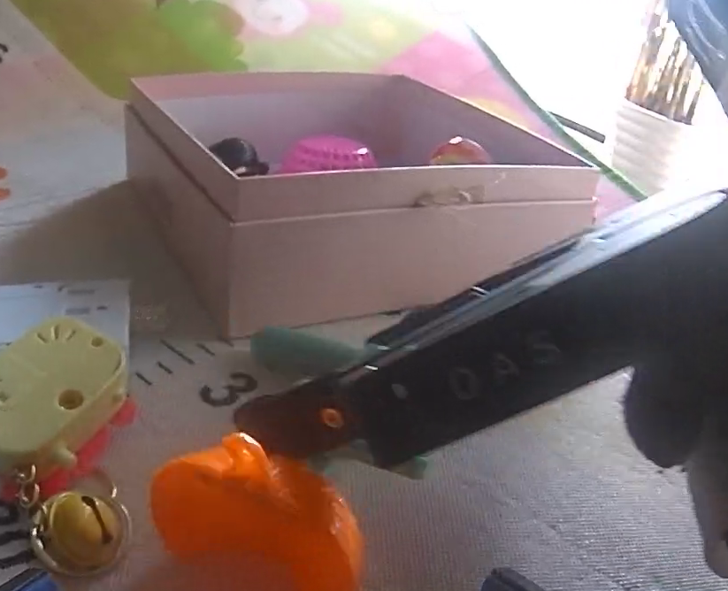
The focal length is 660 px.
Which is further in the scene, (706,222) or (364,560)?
(364,560)

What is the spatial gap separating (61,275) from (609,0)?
2.440 metres

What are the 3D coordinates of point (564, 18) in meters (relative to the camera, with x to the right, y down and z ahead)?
(0.826, -1.130, 2.415)

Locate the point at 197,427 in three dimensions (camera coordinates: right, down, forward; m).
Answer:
(-0.057, 0.045, 0.218)

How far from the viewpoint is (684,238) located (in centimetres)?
10.0

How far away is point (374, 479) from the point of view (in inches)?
8.27

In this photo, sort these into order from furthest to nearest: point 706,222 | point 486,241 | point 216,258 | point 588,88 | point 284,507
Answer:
1. point 588,88
2. point 486,241
3. point 216,258
4. point 284,507
5. point 706,222

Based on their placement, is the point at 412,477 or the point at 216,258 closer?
the point at 412,477

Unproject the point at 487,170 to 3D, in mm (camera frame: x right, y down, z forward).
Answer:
(56, -57, 290)

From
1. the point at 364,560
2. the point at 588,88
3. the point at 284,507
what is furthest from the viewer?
the point at 588,88

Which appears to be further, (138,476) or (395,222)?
(395,222)

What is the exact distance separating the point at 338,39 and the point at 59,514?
54.4 centimetres

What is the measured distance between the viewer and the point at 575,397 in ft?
0.883

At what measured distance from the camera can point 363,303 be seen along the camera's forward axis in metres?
0.292

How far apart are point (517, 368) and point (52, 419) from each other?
137 millimetres

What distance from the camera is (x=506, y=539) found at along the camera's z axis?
7.67 inches

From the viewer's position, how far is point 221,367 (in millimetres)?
250

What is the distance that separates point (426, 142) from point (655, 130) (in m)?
1.620

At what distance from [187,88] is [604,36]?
230.8 cm

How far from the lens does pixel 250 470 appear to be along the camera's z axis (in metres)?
0.148

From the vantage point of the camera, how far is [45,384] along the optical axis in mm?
185

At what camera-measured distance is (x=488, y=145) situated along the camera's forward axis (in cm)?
39.2

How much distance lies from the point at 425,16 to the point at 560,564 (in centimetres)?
57.5
